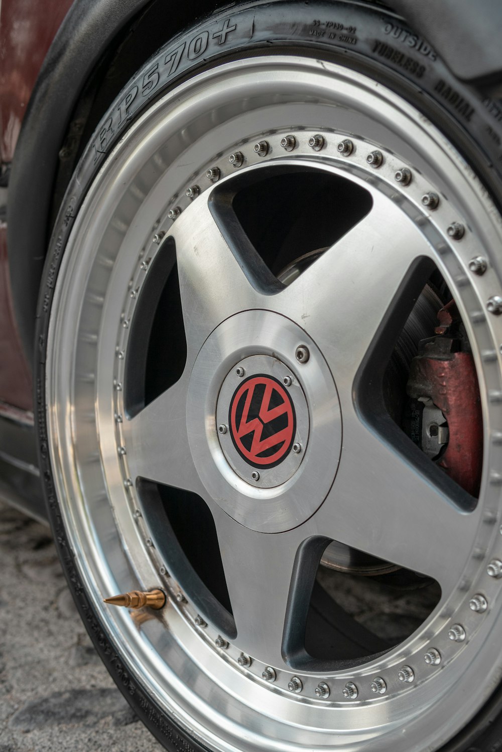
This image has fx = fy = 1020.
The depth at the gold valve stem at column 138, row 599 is 73.1 cm.
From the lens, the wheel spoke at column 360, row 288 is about 58.5 cm away.
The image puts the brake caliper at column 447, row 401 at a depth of 59.4 cm.
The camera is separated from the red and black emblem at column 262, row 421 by 63.6 cm.
